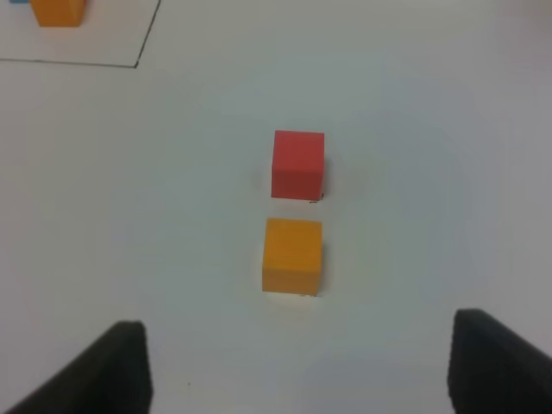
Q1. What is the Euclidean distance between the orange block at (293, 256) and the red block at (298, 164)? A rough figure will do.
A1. 82 millimetres

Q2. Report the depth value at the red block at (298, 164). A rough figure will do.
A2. 410 millimetres

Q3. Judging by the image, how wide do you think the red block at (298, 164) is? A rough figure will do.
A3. 40 millimetres

